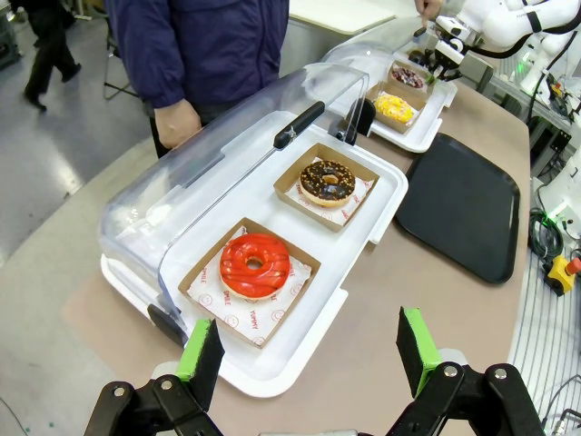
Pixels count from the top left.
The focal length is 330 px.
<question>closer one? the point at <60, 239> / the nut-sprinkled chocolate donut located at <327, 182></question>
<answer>The nut-sprinkled chocolate donut located at <327, 182>.</answer>
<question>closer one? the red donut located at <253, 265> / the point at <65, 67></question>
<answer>The red donut located at <253, 265>.</answer>
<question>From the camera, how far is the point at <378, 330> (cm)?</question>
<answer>43.7 cm.</answer>
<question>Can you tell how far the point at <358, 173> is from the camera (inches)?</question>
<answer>22.8 in.</answer>
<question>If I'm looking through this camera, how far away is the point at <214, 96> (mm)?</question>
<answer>610 mm.</answer>
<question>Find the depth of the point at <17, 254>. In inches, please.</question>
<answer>45.4 in.</answer>
